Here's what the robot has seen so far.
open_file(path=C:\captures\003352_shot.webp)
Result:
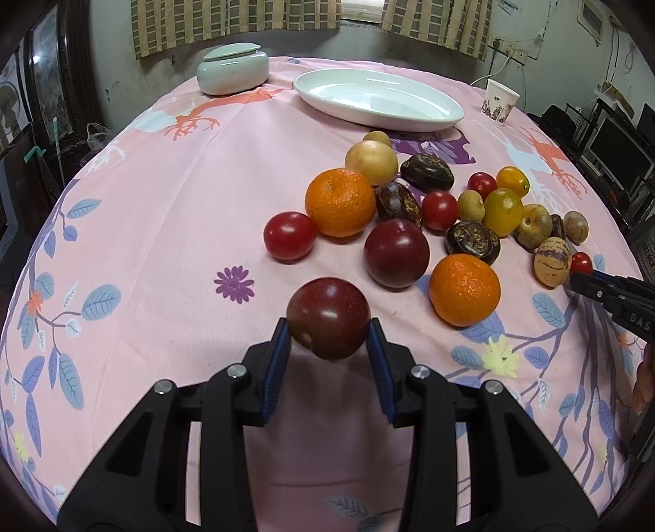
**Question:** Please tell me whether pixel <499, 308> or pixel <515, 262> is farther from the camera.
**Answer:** pixel <515, 262>

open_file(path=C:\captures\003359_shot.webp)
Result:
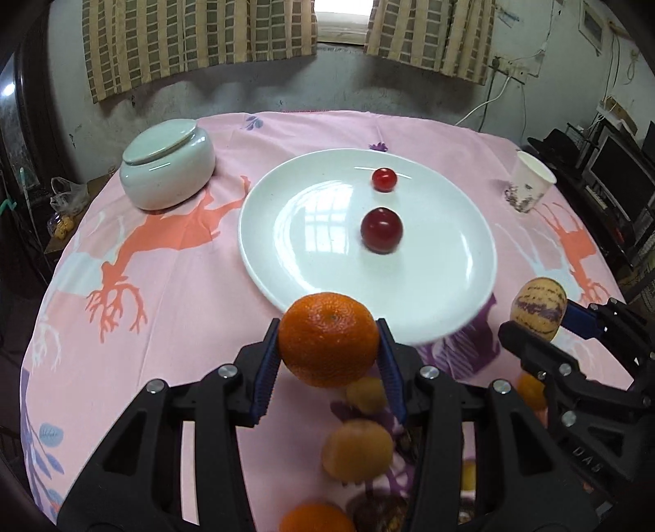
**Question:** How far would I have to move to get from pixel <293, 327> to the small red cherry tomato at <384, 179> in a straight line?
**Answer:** around 236 mm

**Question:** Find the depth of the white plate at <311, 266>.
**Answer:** around 224 mm

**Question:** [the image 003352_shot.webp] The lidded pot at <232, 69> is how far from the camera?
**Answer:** around 310 mm

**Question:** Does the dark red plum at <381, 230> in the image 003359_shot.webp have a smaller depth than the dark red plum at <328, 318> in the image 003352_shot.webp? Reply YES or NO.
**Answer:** NO

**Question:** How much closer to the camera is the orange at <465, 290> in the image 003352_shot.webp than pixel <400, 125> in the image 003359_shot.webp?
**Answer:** 305 mm

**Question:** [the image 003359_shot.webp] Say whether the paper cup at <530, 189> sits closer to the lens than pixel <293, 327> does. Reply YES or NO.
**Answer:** NO

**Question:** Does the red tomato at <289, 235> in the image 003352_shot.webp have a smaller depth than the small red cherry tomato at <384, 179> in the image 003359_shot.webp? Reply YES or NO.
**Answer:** YES

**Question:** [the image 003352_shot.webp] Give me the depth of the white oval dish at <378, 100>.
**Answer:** around 333 mm

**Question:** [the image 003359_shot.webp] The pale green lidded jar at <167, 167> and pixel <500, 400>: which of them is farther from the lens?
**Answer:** the pale green lidded jar at <167, 167>

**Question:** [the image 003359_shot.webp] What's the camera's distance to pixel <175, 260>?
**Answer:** around 221 mm

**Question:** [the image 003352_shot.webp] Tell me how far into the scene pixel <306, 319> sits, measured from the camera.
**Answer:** around 104 mm

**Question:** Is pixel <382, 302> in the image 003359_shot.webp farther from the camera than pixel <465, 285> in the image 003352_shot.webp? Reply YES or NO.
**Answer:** YES

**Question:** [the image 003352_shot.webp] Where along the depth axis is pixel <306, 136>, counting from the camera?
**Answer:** around 248 mm

